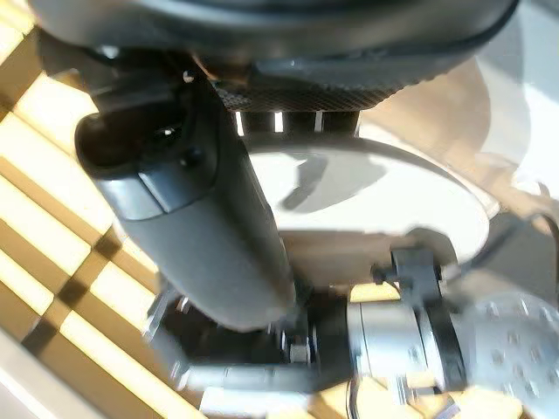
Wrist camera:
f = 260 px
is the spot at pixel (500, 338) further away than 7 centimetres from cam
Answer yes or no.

yes

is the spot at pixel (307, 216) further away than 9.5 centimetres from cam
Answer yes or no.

yes

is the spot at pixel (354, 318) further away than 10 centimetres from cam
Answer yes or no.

yes

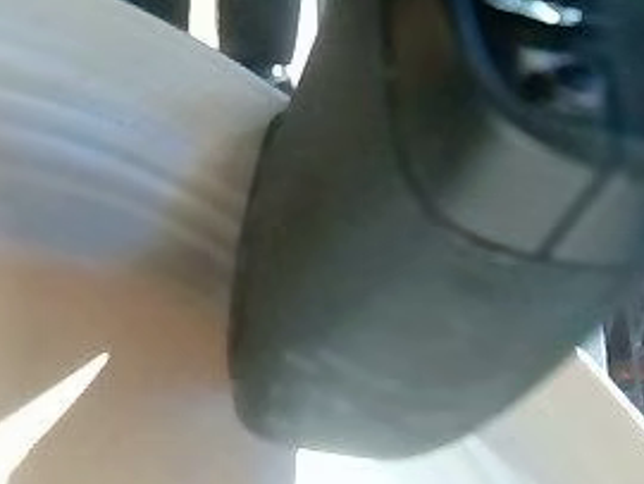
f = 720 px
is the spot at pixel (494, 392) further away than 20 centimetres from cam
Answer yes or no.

no

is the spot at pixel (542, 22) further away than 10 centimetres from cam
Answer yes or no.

no

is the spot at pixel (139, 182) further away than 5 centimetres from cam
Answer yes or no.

yes

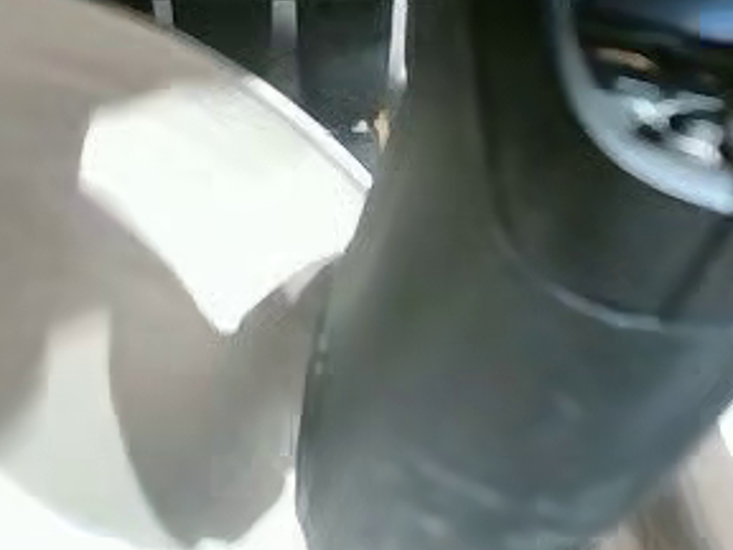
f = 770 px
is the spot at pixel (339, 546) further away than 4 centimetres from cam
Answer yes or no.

yes

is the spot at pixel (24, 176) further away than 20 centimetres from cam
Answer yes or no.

no

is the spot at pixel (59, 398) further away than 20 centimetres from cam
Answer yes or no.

no

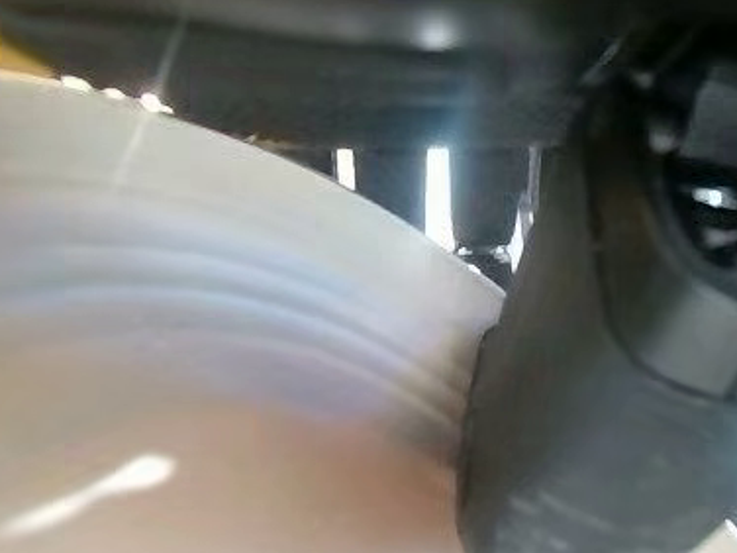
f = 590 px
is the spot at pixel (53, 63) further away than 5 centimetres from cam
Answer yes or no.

yes

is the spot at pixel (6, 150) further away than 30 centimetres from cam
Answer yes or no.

no

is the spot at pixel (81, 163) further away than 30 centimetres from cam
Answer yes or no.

no

